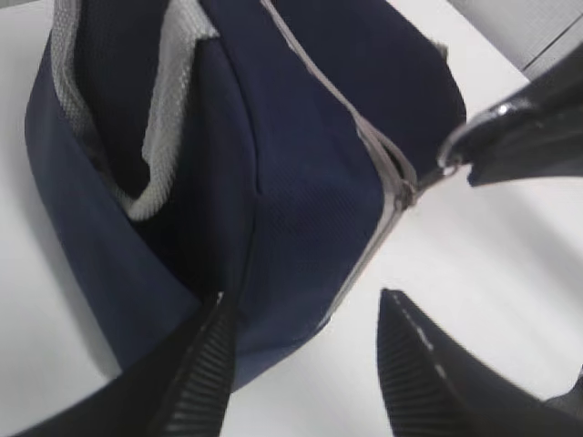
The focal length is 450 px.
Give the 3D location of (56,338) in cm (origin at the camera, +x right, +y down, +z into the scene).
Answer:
(-13.4, 7.7, 25.8)

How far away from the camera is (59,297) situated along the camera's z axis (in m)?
0.27

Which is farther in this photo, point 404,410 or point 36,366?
point 36,366

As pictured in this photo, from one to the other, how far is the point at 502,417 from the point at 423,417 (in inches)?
0.81

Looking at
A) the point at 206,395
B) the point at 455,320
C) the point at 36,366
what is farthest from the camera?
the point at 455,320

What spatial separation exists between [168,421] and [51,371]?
0.746 feet

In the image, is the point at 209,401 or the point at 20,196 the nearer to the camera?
the point at 209,401

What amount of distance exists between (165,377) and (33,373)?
217 mm

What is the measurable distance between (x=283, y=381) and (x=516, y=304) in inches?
9.29

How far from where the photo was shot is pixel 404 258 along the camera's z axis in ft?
1.24

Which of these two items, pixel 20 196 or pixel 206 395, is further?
pixel 20 196

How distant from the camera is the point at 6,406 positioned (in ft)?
0.77

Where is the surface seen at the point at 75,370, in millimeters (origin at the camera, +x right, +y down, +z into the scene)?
(-121, 93, 254)

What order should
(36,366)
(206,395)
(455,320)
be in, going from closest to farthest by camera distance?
(206,395) → (36,366) → (455,320)

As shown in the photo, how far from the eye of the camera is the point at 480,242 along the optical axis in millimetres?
423

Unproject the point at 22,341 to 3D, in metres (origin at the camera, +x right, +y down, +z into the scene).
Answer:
(-0.150, 0.077, 0.251)

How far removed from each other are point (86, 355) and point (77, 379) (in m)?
0.01

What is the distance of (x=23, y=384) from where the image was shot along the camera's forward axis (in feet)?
0.79

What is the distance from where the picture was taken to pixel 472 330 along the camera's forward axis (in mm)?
372

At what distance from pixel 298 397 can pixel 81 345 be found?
0.14 meters

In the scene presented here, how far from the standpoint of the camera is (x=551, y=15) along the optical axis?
64.2cm

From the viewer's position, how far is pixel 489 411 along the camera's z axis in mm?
66

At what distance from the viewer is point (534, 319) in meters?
0.41
